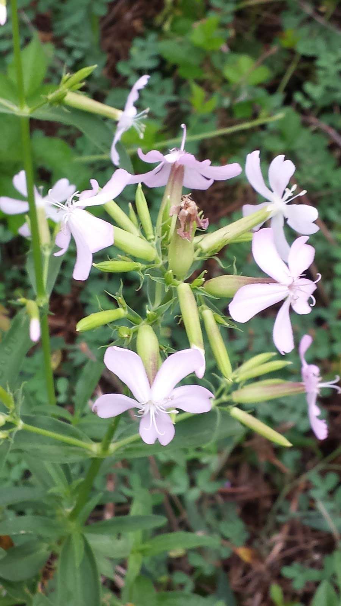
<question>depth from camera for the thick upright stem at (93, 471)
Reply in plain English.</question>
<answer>Along the camera's viewing axis, the thick upright stem at (93, 471) is 8.5 in out.</answer>
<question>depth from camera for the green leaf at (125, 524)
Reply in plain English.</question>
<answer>Along the camera's viewing axis, the green leaf at (125, 524) is 8.7 in out.</answer>
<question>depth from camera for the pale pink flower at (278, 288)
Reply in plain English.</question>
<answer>Along the camera's viewing axis, the pale pink flower at (278, 288) is 7.2 in out.</answer>
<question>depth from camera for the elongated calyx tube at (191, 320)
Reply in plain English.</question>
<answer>Along the camera's viewing axis, the elongated calyx tube at (191, 320) is 7.2 in out.</answer>
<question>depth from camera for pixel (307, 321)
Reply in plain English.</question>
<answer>Along the camera's viewing axis, pixel (307, 321) is 12.8 in out.</answer>
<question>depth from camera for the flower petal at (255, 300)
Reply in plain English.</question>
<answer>Along the camera's viewing axis, the flower petal at (255, 300) is 7.1 in out.</answer>
